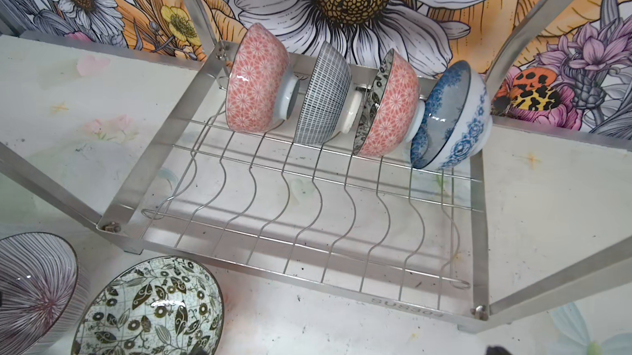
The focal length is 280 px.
Need depth of the blue-and-white floral bowl at (453, 132) from the camera.
a) 0.413 meters b) 0.269 meters c) 0.174 meters d) 0.113 meters
b) 0.269 meters
Could you tell me the width of the pink bowl at (262, 85)?
a) 0.155 meters b) 0.071 meters
b) 0.071 meters
